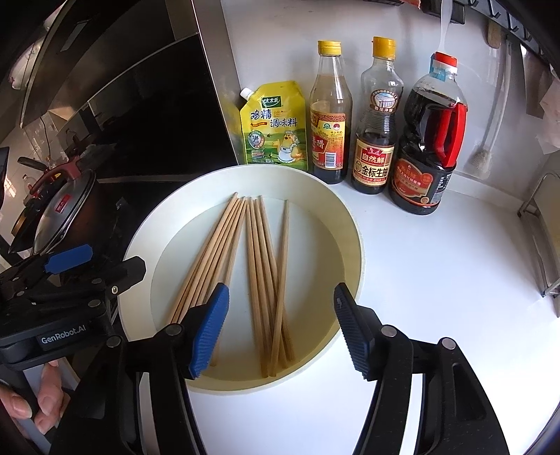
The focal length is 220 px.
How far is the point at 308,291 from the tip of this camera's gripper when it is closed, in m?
0.113

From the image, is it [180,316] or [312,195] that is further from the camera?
[312,195]

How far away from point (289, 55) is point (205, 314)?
0.378 metres

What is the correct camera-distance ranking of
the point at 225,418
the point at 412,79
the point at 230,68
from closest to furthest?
1. the point at 225,418
2. the point at 412,79
3. the point at 230,68

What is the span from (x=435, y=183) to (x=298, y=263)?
0.232m

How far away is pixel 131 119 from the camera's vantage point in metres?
0.339

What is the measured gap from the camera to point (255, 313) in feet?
0.740

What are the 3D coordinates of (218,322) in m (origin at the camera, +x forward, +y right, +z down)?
(0.095, -0.030, 0.040)

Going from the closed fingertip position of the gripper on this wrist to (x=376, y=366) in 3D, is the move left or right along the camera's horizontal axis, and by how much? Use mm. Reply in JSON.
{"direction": "right", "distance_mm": 31}

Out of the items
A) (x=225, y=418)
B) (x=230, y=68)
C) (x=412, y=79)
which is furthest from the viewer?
(x=230, y=68)

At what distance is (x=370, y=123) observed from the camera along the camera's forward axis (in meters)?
0.256

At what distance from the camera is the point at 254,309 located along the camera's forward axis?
0.229 m

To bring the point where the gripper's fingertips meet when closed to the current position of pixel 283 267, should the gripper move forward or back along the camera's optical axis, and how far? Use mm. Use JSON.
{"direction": "forward", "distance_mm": 126}

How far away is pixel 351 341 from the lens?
0.261 ft

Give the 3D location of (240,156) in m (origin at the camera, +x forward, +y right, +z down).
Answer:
(0.391, -0.080, -0.159)

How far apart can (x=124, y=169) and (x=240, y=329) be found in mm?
588

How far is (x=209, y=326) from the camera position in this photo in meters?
0.083

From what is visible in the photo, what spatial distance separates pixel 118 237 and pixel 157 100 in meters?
0.262

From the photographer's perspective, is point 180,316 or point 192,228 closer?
point 180,316

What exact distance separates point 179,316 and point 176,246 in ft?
0.371

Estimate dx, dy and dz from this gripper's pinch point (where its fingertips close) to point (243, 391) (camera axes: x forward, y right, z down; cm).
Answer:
(0.2, -3.0, 8.0)

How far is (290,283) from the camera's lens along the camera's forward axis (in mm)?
245

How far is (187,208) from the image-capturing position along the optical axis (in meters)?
0.312

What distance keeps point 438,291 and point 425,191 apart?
0.146 m

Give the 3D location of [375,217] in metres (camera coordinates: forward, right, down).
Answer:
(0.316, 0.147, -0.033)

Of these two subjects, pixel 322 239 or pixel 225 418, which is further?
pixel 322 239

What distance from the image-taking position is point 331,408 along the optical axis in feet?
0.567
